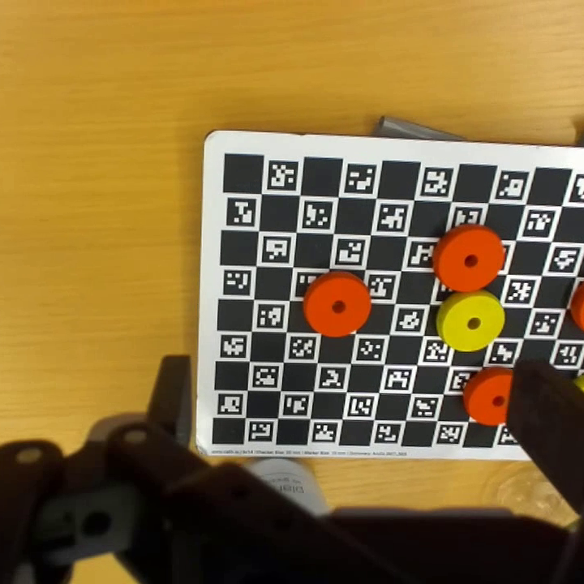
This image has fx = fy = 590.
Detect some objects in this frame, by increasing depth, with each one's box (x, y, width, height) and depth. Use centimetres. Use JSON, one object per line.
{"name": "red disc", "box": [433, 225, 72, 67], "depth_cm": 32.2}
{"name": "red disc", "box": [303, 272, 68, 65], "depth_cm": 33.1}
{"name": "yellow disc", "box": [436, 291, 69, 61], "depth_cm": 33.9}

